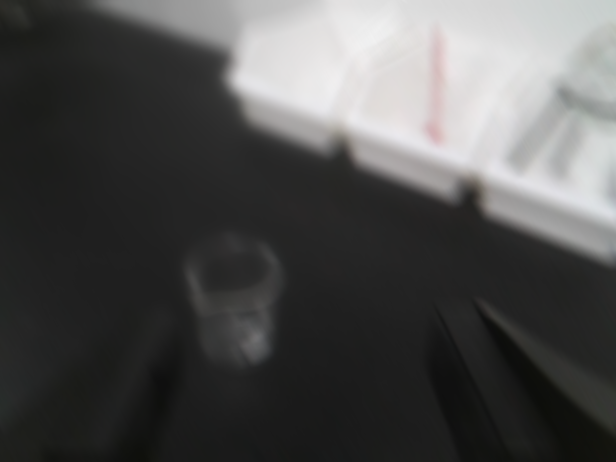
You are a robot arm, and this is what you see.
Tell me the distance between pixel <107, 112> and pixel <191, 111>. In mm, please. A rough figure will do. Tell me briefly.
Looks like 106 millimetres.
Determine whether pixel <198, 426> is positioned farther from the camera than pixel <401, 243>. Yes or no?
No.
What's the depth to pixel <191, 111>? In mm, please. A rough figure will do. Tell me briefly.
Its depth is about 654 millimetres.
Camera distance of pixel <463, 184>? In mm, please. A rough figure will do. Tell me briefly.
Estimated at 562 millimetres.
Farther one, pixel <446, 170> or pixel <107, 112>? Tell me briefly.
Pixel <107, 112> is deeper.
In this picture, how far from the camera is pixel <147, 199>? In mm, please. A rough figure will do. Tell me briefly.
About 489 millimetres from the camera.
